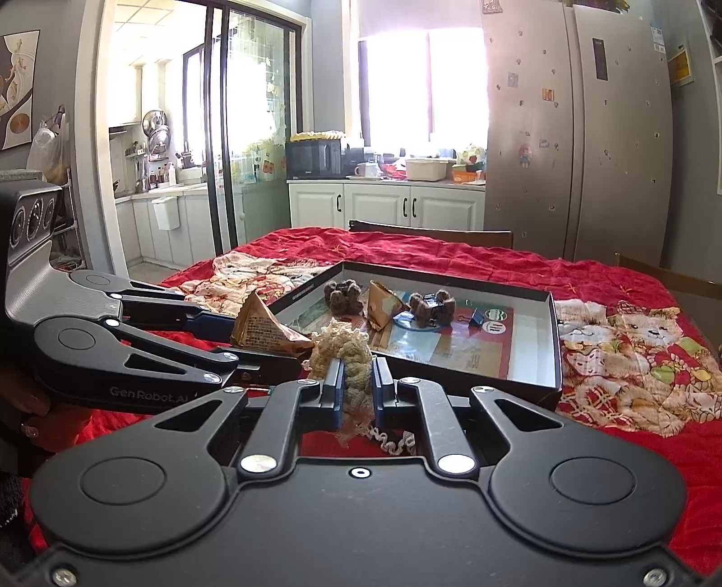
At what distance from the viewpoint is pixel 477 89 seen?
186.1 cm

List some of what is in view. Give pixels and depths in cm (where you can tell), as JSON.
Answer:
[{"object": "binder clip", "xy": [476, 318], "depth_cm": 39.6}, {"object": "tray", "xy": [553, 348]}, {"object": "packet", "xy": [266, 334], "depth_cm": 18.7}]

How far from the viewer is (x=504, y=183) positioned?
132.0 centimetres

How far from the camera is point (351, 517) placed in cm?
4.3

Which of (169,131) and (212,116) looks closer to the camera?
(212,116)

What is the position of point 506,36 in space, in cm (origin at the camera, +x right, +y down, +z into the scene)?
(63.5, -107.0, 105.3)

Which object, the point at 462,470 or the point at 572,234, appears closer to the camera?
the point at 462,470

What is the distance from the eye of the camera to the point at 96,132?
101.0 cm

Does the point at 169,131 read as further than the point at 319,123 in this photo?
Yes

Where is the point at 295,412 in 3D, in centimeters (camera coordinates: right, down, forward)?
(-1.5, 3.1, 7.6)

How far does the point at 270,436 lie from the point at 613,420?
307 mm

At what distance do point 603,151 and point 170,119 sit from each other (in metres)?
4.119

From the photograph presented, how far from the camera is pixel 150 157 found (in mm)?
3154

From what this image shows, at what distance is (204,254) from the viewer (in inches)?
102.85

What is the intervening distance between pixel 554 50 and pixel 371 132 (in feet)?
5.099

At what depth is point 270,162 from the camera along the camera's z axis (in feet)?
7.268

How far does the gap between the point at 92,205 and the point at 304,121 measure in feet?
5.668

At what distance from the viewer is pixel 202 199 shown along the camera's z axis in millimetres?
2416
